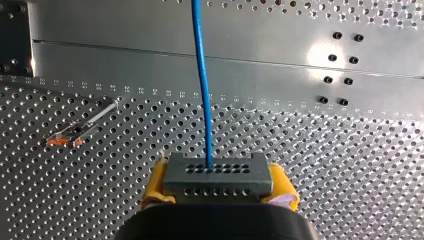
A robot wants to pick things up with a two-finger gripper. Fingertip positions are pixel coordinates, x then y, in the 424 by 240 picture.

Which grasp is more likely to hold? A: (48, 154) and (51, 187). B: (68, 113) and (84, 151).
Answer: B

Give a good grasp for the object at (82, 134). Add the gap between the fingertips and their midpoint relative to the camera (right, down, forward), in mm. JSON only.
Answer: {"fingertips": [[37, 126], [114, 137]], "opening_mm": 78, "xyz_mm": [-143, 4, 315]}

